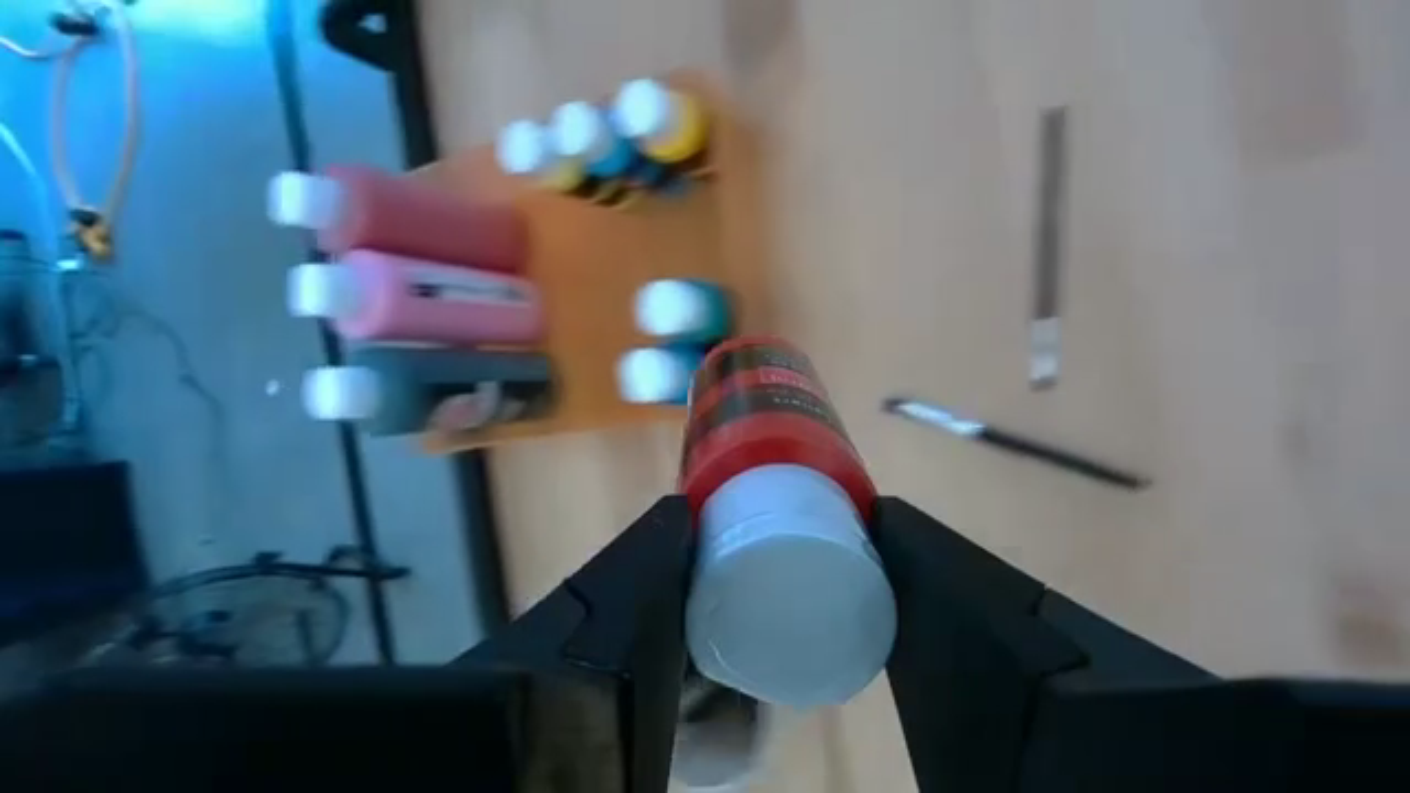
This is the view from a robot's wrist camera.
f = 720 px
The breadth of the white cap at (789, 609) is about 2.4cm.
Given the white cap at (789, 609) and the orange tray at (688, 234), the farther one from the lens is the orange tray.
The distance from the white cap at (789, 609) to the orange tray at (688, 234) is 38.8cm.
